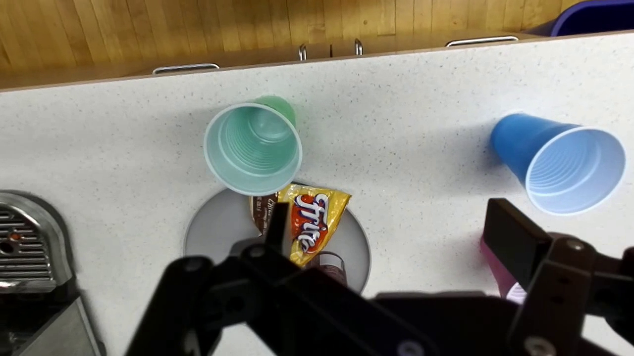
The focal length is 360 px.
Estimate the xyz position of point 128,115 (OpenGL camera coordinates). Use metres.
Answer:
(-0.239, 0.073, -0.449)

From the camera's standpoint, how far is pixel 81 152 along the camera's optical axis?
1.543 ft

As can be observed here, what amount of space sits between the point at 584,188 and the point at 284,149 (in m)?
0.32

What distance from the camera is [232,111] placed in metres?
0.34

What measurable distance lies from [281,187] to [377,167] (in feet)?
0.54

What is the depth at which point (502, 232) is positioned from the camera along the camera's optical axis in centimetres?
14.6

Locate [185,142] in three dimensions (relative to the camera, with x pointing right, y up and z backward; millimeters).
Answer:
(-172, 40, -461)

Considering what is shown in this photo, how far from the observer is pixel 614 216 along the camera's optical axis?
48.6 cm

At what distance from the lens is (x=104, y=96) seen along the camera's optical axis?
44.0cm

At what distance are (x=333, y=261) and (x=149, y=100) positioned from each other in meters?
0.32

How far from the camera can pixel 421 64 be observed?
41.5 centimetres

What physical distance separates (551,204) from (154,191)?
0.47 metres

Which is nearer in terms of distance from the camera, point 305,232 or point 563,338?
point 563,338

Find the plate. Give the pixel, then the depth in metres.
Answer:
(210, 232), 0.508 metres

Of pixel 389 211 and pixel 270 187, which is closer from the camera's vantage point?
pixel 270 187

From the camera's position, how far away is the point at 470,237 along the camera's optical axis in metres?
0.51

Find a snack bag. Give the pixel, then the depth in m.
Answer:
(320, 218), 0.454 m

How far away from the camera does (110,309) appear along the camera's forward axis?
1.893 ft

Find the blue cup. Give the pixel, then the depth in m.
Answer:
(564, 163), 0.400 m

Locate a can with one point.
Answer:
[331, 267]

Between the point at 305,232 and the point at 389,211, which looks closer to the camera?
the point at 305,232

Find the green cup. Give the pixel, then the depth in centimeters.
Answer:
(252,145), 42.8 centimeters

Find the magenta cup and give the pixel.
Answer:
[498, 265]
